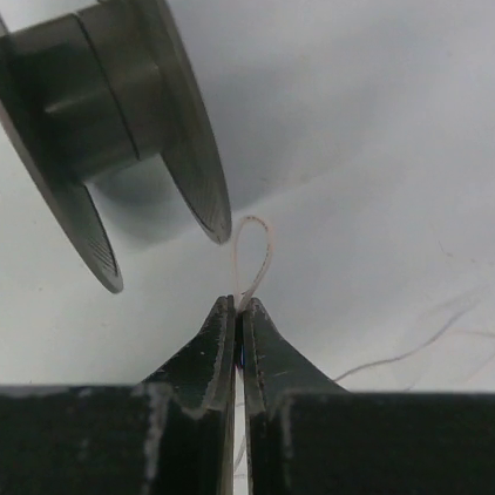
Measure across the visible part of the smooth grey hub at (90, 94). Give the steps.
Real size ≈ 7.3 cm
Edge pixels: (11, 139), (181, 44)
Size in pixels = √((181 - 11)² + (139 - 44)²) = 195 px
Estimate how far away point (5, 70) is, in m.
0.209
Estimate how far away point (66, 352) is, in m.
0.340
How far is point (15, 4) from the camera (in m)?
0.349
